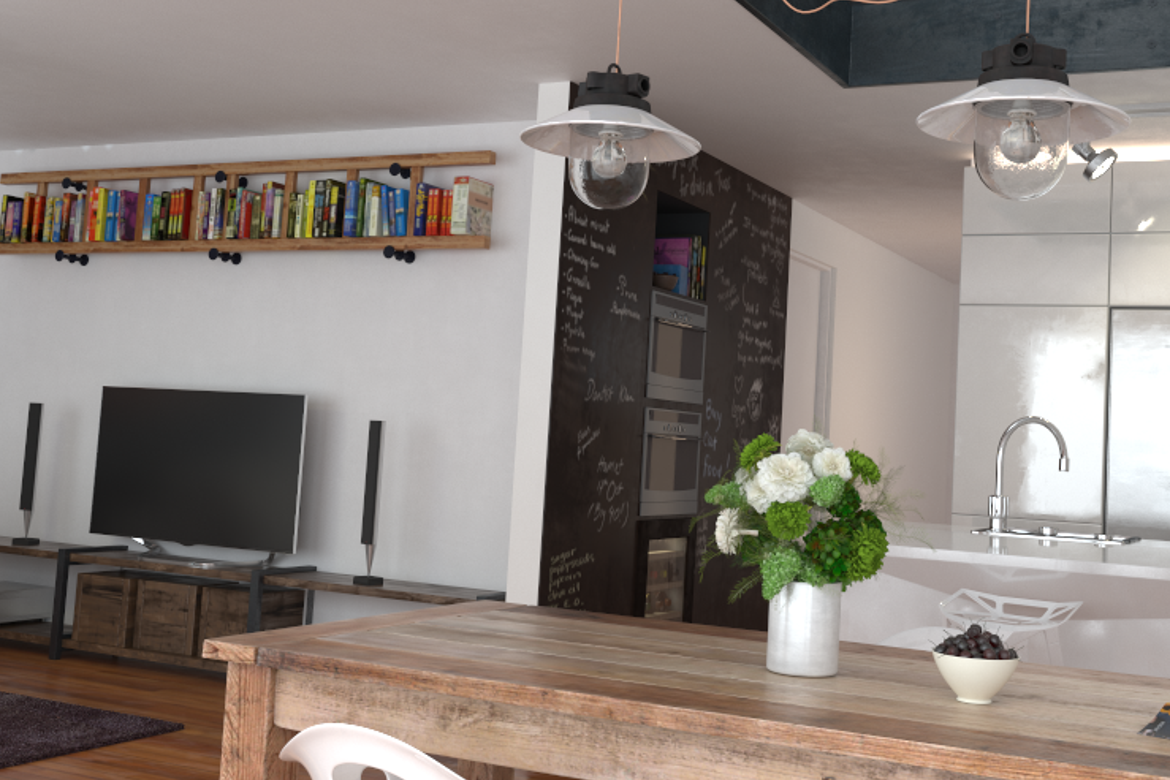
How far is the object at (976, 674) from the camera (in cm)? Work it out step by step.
Endpoints: (932, 656), (1018, 662)
Actual span ≈ 14.4 cm
Span in pixels = sqrt((1018 - 932)^2 + (662 - 656)^2) = 86 px
Focal length ≈ 1400 px
Depth = focal length * actual span / span in pixels = 1400 * 14.4 / 86 = 234.4 cm
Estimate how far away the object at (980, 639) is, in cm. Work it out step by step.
Endpoints: (934, 647), (1017, 654)
Actual span ≈ 14.1 cm
Span in pixels = sqrt((1017 - 934)^2 + (654 - 647)^2) = 83 px
Depth = focal length * actual span / span in pixels = 1400 * 14.1 / 83 = 237.8 cm
